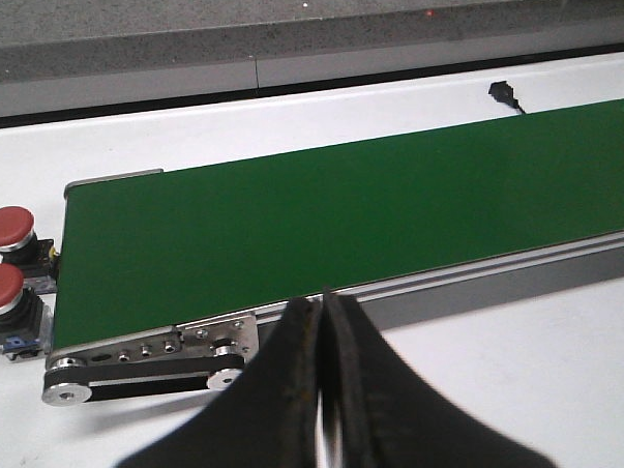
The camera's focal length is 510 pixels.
Q: Depth to the spot at (585, 239), please.
A: 15.3 inches
Q: What's the depth of the spot at (240, 112) in this frame?
A: 23.7 inches
Q: What's the distance from my viewpoint to the spot at (119, 378)?
A: 12.8 inches
Q: Give the depth of the spot at (140, 133) relative to the camera.
A: 22.6 inches
Q: If you stretched a string from the spot at (585, 239) straight to the spot at (18, 370), how long would it be?
A: 17.3 inches
Q: Estimate depth: the spot at (18, 370).
A: 15.5 inches
Q: Who's farther from the camera here, the spot at (511, 399) or the spot at (544, 37)?
A: the spot at (544, 37)
